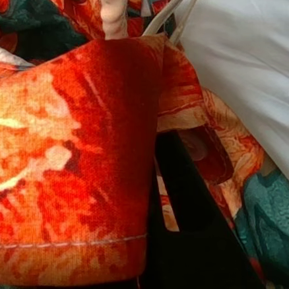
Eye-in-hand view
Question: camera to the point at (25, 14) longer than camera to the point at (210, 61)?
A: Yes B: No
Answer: B

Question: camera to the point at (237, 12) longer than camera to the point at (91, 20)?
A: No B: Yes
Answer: B

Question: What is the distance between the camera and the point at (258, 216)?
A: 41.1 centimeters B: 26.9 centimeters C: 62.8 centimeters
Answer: B

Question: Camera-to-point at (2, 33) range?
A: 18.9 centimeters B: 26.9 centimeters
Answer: B

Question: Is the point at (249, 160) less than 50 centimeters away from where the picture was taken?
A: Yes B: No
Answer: A

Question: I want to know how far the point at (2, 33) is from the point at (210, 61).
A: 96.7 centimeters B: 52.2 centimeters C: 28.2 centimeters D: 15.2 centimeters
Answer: D

